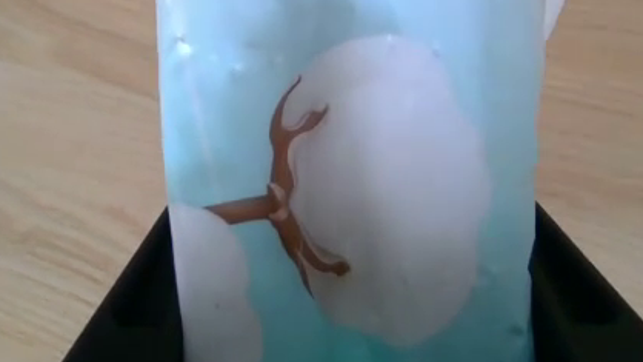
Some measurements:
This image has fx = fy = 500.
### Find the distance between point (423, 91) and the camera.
0.081 m

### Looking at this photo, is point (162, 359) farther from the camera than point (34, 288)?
No

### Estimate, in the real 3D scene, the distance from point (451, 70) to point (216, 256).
0.048 m

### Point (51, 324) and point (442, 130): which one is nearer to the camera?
Point (442, 130)

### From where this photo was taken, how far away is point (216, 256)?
0.083 m

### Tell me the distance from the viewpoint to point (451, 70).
0.081 m

